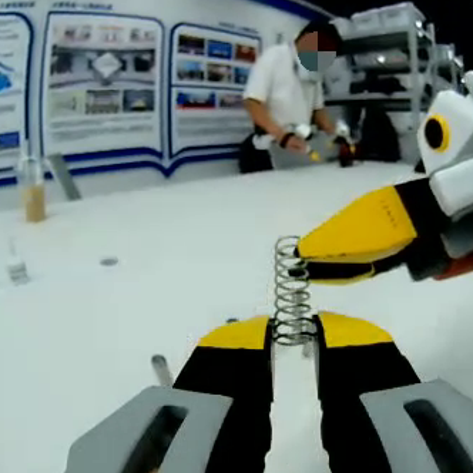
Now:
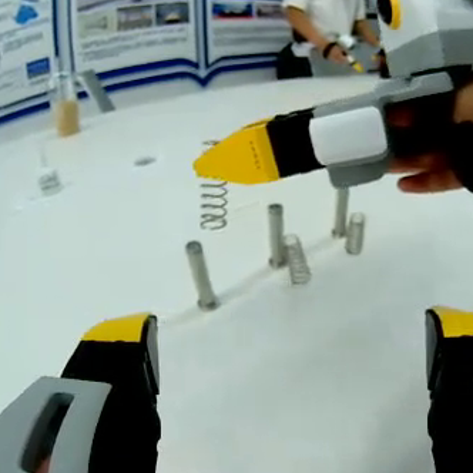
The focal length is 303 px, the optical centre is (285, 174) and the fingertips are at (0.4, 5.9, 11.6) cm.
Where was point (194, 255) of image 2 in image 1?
[160, 368]
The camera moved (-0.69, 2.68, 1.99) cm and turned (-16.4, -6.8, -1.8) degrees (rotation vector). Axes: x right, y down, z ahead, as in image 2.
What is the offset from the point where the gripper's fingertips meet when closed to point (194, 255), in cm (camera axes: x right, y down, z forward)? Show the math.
In image 1: (160, 368)
Lens distortion: too large to triangulate
Estimated depth ≈ 18.5 cm
Right of the camera ≈ -5.9 cm
Down from the camera ≈ 5.3 cm
From the fingertips = (right, down, depth) - fingertips = (-5.9, 5.3, 18.5) - (0.4, 5.9, 11.6) = (-6.3, -0.6, 6.9) cm
Would closing now pinch that exact spot? no
